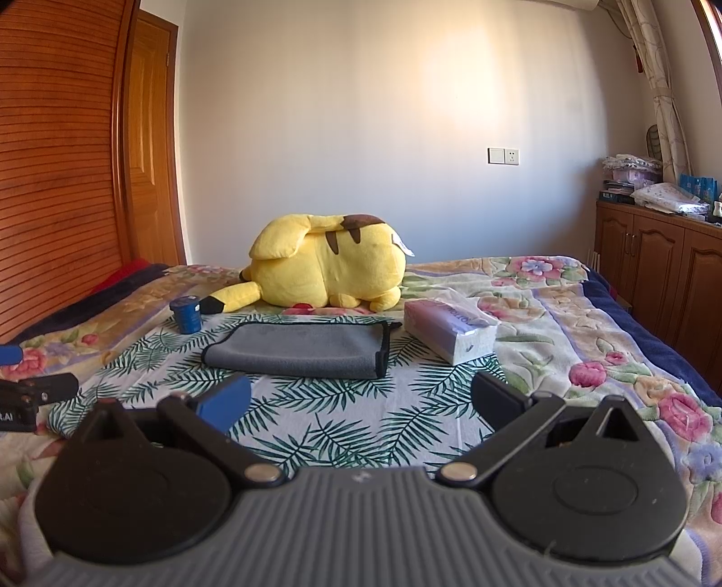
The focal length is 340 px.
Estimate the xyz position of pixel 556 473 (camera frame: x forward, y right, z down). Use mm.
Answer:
(50, 37, 34)

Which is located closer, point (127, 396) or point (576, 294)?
point (127, 396)

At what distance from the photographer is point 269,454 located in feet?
1.07

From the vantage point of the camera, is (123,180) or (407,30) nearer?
(123,180)

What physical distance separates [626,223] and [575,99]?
762mm

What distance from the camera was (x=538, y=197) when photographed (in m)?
1.57

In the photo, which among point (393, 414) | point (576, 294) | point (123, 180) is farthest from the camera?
point (123, 180)

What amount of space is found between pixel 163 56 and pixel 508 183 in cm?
224.1

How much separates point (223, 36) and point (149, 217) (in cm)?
123.6

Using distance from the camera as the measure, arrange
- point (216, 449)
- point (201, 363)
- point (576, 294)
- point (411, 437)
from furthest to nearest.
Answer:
point (576, 294)
point (201, 363)
point (411, 437)
point (216, 449)

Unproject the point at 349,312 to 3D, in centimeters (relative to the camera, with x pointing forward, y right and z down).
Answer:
(76.4, -3.1, 3.5)

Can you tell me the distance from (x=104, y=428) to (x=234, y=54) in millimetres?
2210

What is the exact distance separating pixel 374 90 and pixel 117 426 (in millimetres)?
1850

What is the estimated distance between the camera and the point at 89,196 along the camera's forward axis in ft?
2.40

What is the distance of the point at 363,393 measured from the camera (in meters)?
0.43

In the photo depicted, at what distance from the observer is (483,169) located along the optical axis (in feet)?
5.19

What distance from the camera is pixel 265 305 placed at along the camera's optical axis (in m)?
0.80

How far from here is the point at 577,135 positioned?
1.41 m

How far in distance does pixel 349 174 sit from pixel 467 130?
678 mm

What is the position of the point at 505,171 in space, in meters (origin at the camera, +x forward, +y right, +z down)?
(1.563, 0.749, -0.661)

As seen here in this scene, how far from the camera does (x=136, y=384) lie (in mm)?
436

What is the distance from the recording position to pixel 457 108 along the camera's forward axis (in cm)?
149.9

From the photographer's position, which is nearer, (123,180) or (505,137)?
(123,180)
